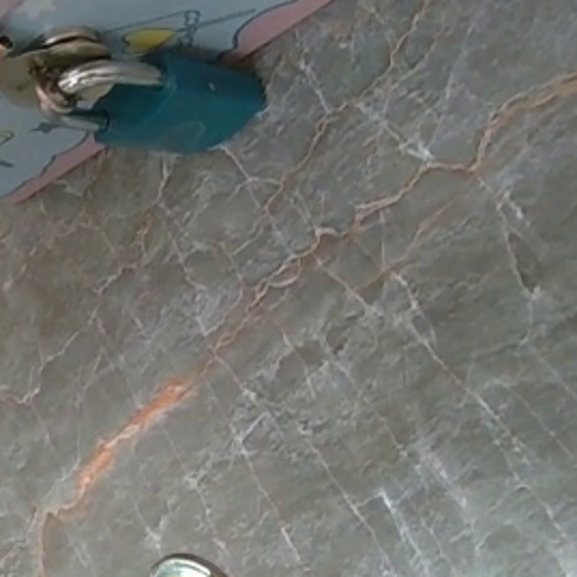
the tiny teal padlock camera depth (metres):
0.156
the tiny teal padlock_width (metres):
0.031
